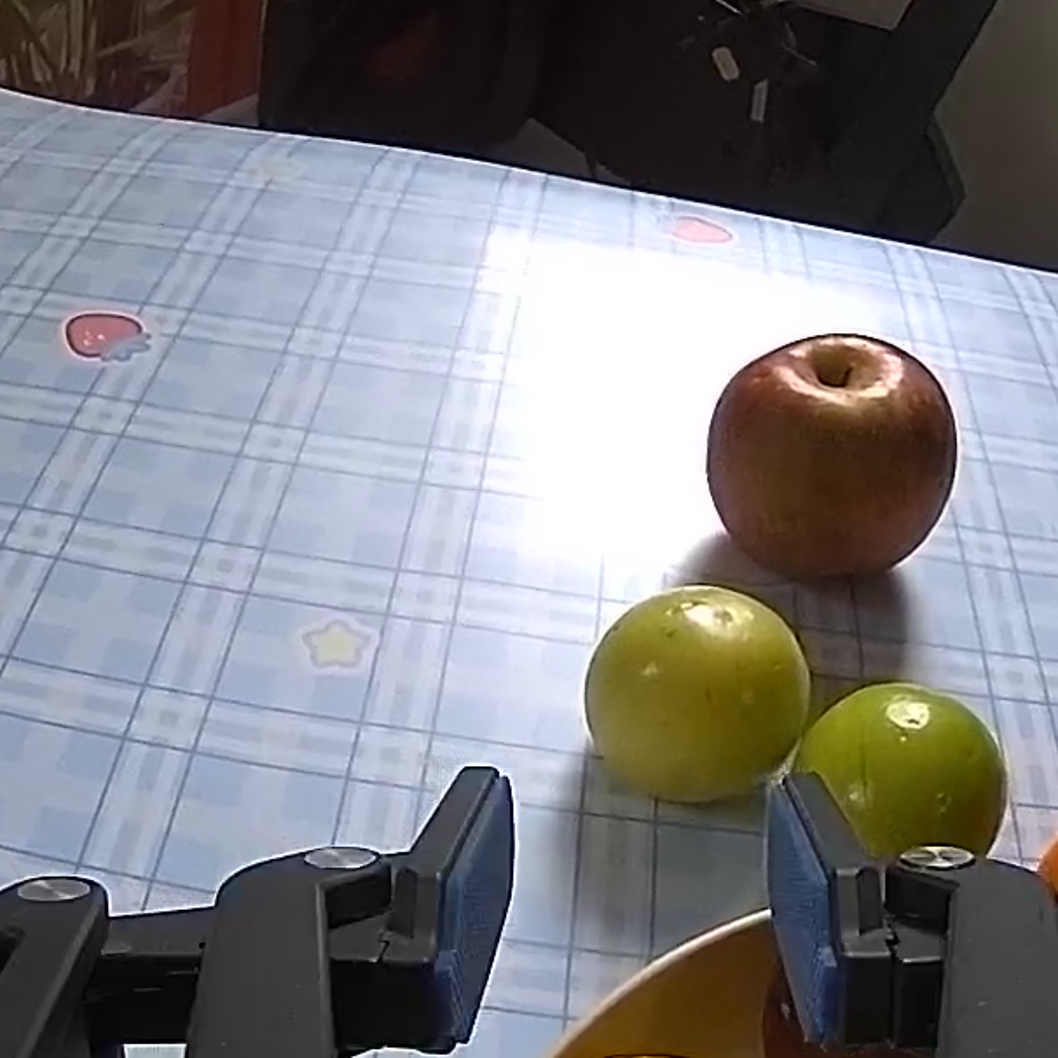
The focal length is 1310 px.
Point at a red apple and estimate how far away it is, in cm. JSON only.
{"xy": [830, 439], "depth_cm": 31.1}
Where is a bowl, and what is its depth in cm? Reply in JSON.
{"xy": [683, 1006], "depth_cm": 22.2}
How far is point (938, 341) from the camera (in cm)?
45.7
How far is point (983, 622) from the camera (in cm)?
34.6
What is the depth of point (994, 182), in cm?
134.0
